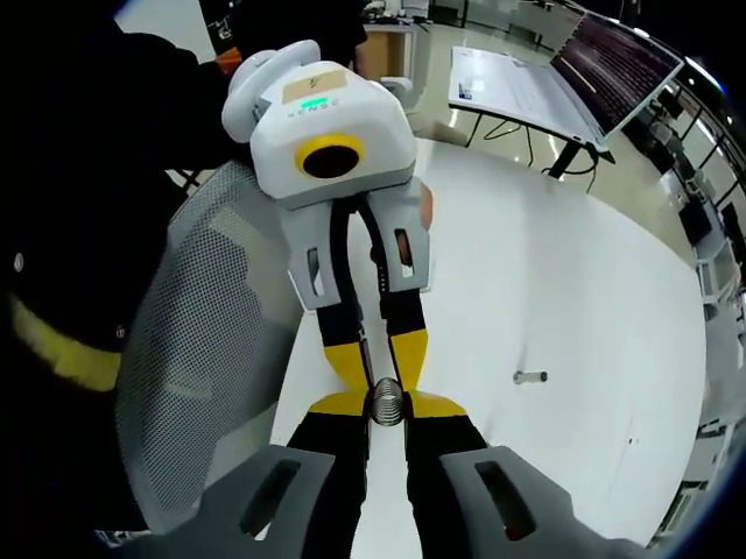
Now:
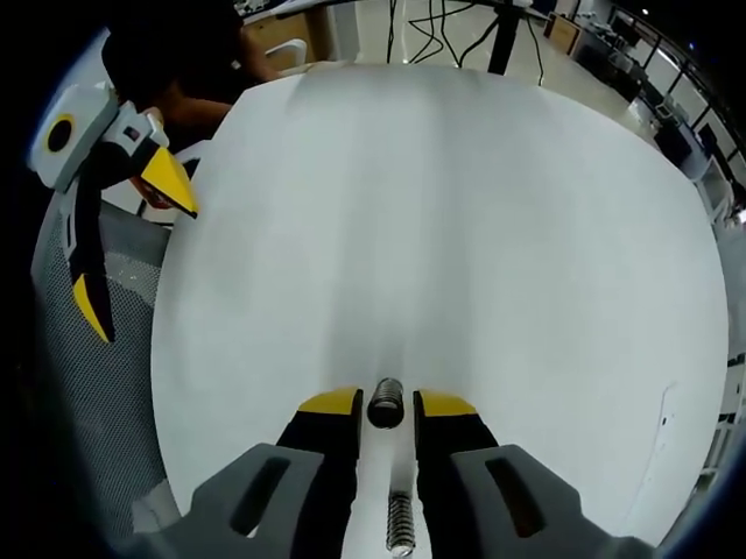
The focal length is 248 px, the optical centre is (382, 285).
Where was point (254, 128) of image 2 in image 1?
hidden
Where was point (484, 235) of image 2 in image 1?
[543, 306]
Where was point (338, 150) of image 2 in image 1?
[473, 232]
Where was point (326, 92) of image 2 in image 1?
[458, 173]
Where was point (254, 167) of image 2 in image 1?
hidden
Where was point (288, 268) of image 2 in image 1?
[445, 304]
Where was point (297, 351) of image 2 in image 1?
[447, 353]
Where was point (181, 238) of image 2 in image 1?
hidden
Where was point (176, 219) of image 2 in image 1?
hidden
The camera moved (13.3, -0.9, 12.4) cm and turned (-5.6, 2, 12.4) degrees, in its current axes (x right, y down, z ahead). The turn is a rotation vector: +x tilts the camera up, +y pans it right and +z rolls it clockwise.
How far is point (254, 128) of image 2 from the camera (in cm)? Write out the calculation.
Same point in image 1: hidden, so can't triangulate
Depth by eye ~ 21.8 cm
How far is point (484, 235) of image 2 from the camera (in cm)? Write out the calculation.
Same point in image 1: (543, 306)
Lens distortion: too large to triangulate
Depth by eye ~ 16.8 cm
